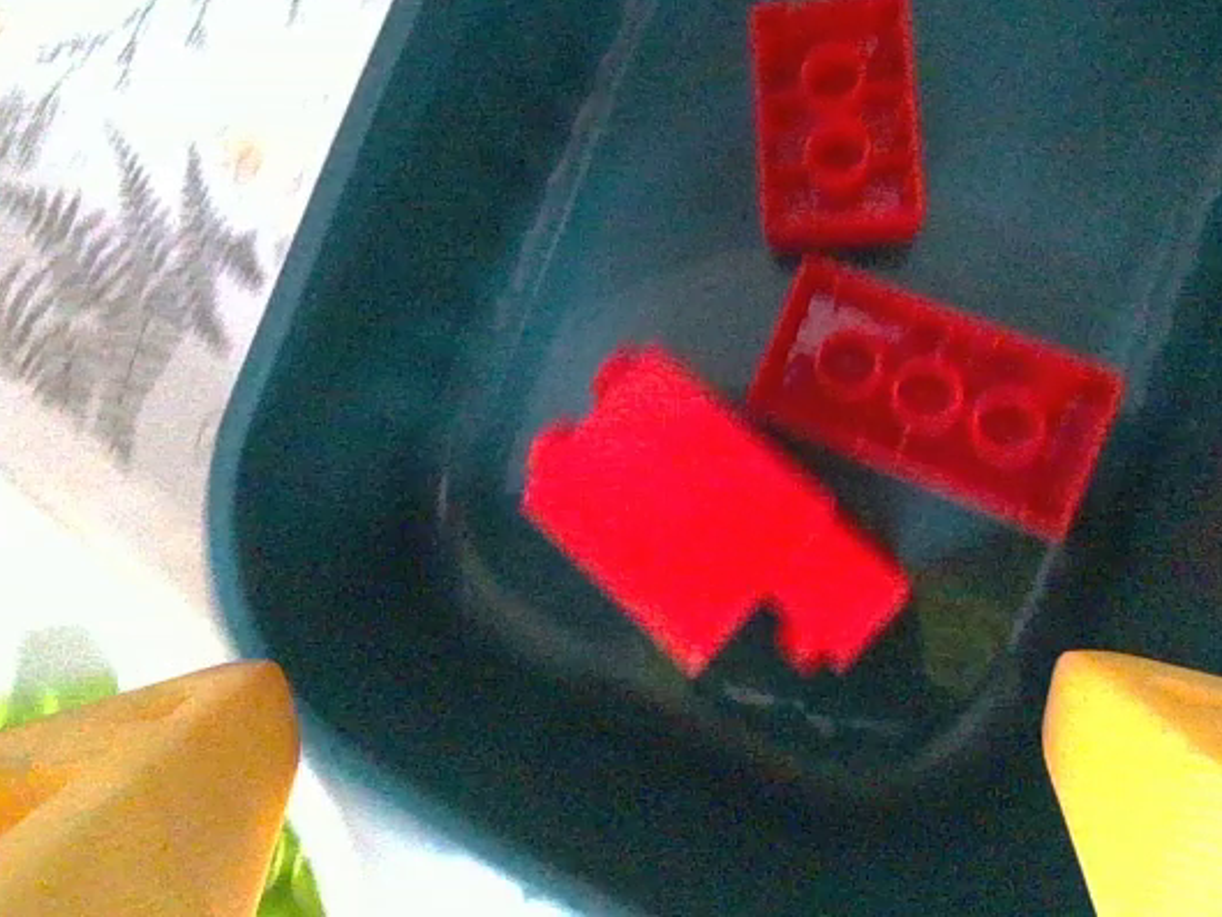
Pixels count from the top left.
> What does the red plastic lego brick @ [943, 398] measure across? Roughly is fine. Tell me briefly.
Approximately 0.03 m.
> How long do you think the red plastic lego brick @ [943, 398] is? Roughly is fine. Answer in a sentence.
I make the red plastic lego brick @ [943, 398] about 0.06 m.
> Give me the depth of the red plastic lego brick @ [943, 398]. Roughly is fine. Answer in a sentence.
It's roughly 0.17 m from the lens.
